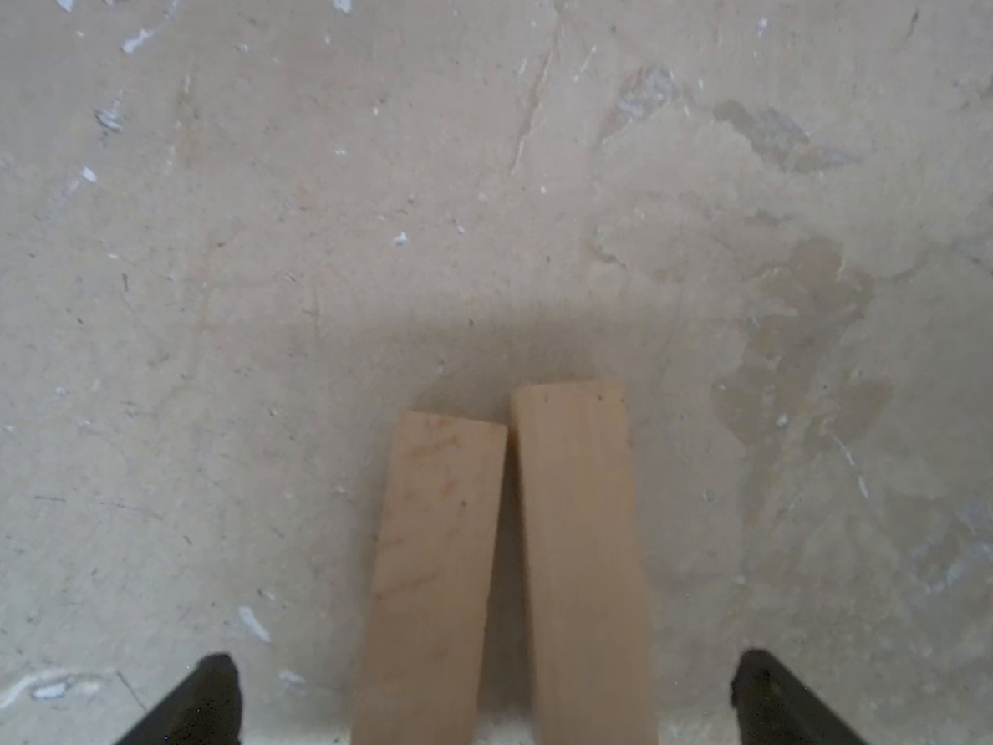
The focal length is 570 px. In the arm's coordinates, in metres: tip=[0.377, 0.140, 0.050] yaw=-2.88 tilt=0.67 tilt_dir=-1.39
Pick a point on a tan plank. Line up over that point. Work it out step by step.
Tan plank: pixel (415, 698)
Where the gripper would land: (471, 651)
Error right in the picture ≈ -0.012 m
Error up in the picture ≈ -0.008 m
Picture right, in the arm's axes = (cos(yaw), sin(yaw)) = (cos(-2.88), sin(-2.88)) = (-0.966, -0.259)
Picture up, in the arm's axes = (-sin(yaw), cos(yaw)) = (0.259, -0.966)
Move = error right · picture right + error up · picture up = -0.012 · (-0.966, -0.259) + (-0.008) · (0.259, -0.966) = (0.010, 0.011) m
New position = tip + move = (0.377, 0.140) + (0.010, 0.011) = (0.387, 0.151) m
Length of the move = √(0.010² + 0.011²) = 0.015 m
Already lined up (within 0.02 m)? 0.015 < 0.02, so yes
